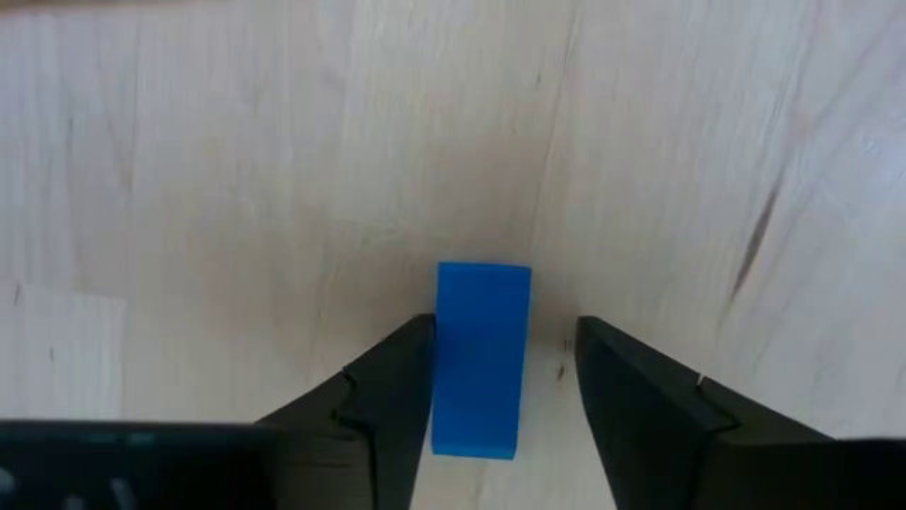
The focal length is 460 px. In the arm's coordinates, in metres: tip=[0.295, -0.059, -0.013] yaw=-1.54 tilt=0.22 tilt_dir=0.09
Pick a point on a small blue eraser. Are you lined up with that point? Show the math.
Small blue eraser: at (482, 353)
Going straight down, the gripper lands at: (499, 340)
Error right in the image ≈ -0.005 m
Error up in the image ≈ 0.003 m
Image right, in the arm's axes = (cos(yaw), sin(yaw)) = (cos(-1.54), sin(-1.54)) = (0.031, -1.000)
Image up, in the arm's axes = (-sin(yaw), cos(yaw)) = (1.000, 0.031)
Move = error right × image right + error up × image up = -0.005 × (0.031, -1.000) + 0.003 × (1.000, 0.031) = (0.003, 0.005) m
Target = tip + move = (0.295, -0.059) + (0.003, 0.005) = (0.298, -0.054) m
Length of the move = √(0.003² + 0.005²) = 0.006 m
Lined up (within 0.02 m)? 0.006 < 0.02, so yes
